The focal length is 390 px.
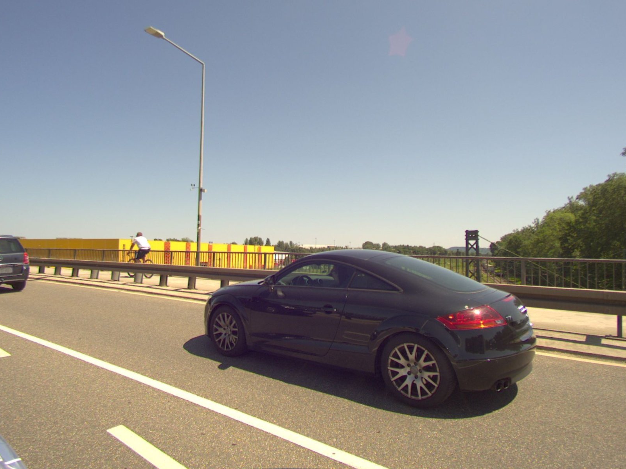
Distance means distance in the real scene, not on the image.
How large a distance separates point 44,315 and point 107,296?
2.64 meters

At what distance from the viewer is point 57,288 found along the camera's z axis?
11.9 metres

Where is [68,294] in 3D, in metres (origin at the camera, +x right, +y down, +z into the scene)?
(-6.90, 1.64, 10.64)

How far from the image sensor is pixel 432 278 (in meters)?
3.58

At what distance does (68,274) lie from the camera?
646 inches

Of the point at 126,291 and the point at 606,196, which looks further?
the point at 606,196

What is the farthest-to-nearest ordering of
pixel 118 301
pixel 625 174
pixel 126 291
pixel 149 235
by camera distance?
pixel 625 174, pixel 149 235, pixel 126 291, pixel 118 301

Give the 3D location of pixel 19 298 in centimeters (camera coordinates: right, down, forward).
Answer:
(-762, 161, 972)

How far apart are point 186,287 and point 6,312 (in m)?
4.46

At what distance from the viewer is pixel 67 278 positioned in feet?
46.3

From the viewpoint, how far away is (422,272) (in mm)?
3539

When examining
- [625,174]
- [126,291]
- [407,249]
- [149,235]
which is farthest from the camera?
[625,174]

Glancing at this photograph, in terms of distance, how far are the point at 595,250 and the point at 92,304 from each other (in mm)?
85783

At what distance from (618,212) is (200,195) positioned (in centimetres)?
7825

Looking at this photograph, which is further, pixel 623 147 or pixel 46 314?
pixel 623 147

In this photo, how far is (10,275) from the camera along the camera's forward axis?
32.3 ft

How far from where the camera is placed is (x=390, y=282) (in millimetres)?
4079

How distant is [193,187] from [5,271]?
7.21 meters

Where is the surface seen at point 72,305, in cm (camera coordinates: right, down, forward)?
(-556, 159, 875)

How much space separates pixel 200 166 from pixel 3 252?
726cm

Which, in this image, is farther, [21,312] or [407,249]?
[21,312]

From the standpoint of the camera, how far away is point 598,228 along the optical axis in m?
72.7

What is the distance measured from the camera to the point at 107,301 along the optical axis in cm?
926
